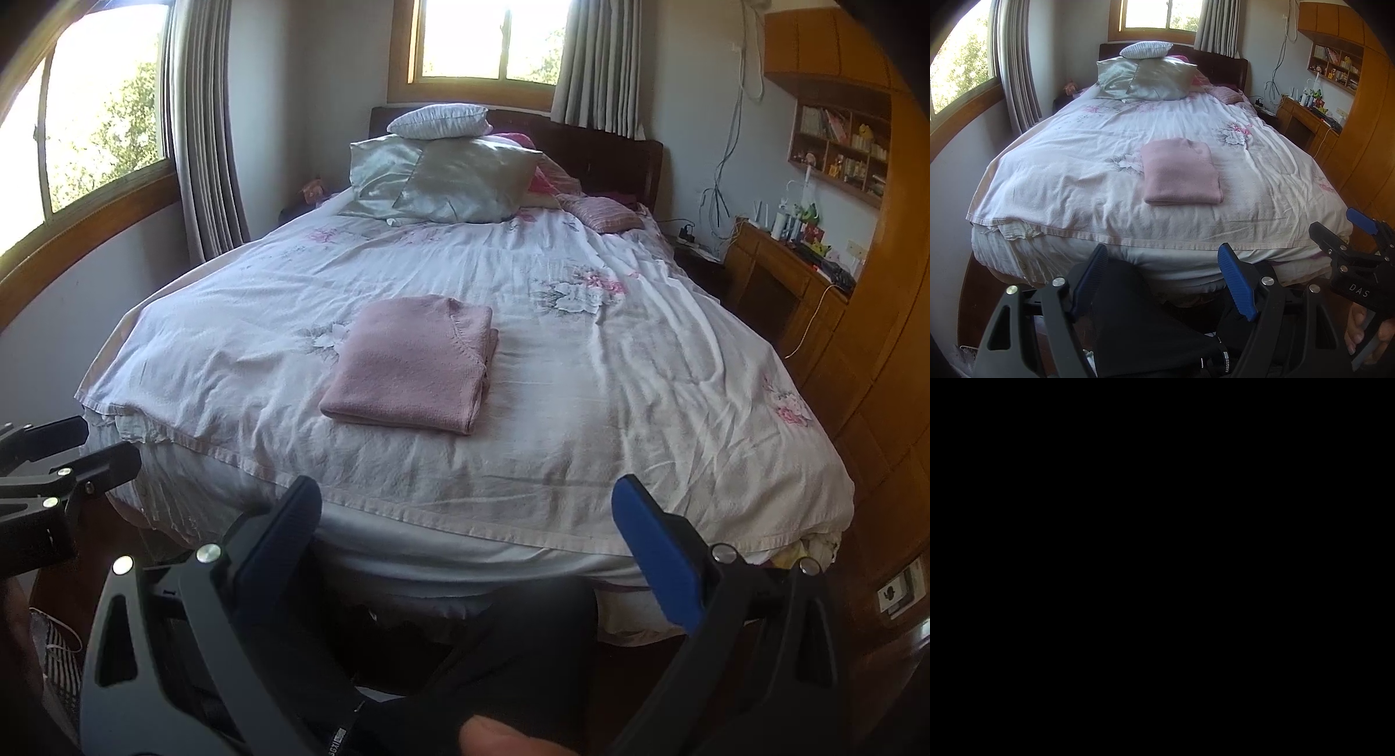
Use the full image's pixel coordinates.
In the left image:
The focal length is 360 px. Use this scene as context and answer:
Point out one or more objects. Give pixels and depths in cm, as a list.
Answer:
- pink garment (413,364): 50.3 cm
- white flowered bedspread (640,378): 57.2 cm

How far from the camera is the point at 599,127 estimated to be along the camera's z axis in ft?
5.144

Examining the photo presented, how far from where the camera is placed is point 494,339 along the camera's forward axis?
2.014ft

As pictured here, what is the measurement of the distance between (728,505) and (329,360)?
670 mm

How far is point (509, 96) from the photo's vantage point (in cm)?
163.1

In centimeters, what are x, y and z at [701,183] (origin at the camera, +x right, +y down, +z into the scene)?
(154.5, -129.9, 170.2)

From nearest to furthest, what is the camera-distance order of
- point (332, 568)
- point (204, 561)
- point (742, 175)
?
point (204, 561), point (332, 568), point (742, 175)

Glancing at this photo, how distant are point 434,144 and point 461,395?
1.154 metres

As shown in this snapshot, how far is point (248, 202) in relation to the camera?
4.972 feet

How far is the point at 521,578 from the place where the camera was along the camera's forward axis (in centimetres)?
41.3

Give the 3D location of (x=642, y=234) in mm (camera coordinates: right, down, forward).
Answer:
(768, -647, 1343)

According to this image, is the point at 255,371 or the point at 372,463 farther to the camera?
the point at 255,371

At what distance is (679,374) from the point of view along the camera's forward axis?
59.5 cm

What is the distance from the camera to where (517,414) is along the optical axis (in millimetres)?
500

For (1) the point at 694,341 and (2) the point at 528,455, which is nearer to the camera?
(2) the point at 528,455

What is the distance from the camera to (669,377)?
58.4 centimetres

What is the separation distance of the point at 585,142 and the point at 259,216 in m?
1.937

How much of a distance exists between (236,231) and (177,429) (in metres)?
1.345
